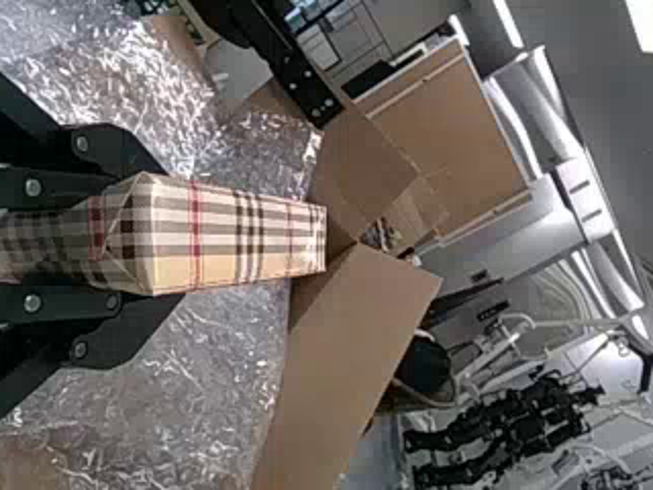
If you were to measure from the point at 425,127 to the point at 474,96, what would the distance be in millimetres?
430

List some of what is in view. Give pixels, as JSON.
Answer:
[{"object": "plaid box", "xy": [221, 237]}]

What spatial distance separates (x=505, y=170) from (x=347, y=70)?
3.163 m

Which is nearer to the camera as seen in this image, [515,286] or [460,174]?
[460,174]

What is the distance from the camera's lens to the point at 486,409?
2822 mm

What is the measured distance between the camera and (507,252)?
16.299 ft

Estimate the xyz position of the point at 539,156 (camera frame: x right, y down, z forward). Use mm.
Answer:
(2328, -970, 4638)

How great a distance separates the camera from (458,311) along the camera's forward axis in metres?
5.031

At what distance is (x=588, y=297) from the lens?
5252mm

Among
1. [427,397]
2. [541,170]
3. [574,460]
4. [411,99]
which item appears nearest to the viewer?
[427,397]

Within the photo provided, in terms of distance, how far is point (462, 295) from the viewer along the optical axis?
5073mm

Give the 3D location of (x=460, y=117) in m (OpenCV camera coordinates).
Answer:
(1.032, -0.984, 3.330)

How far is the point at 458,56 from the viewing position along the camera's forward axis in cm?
317.9

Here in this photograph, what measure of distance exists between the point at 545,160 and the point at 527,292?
1.600m

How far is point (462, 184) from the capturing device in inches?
139.62

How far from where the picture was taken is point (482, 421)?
280.3 cm

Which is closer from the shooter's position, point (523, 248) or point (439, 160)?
point (439, 160)

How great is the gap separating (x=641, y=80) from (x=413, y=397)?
9.309 ft
